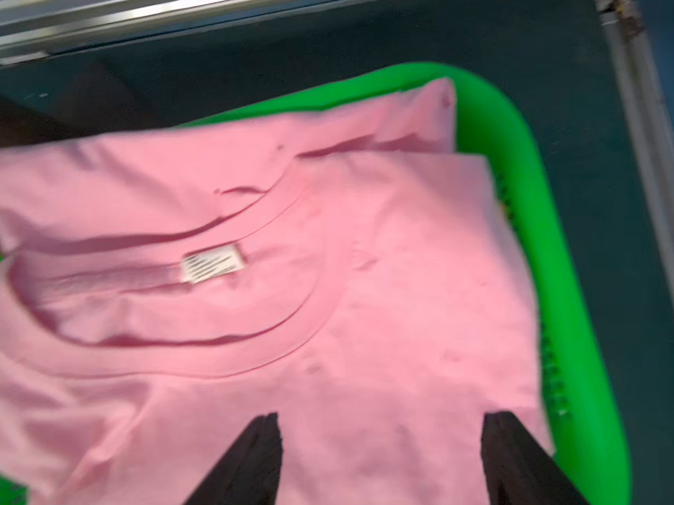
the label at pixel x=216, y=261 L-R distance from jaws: left: 8.9 cm
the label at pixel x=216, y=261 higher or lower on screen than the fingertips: higher
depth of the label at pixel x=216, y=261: 21.1 cm
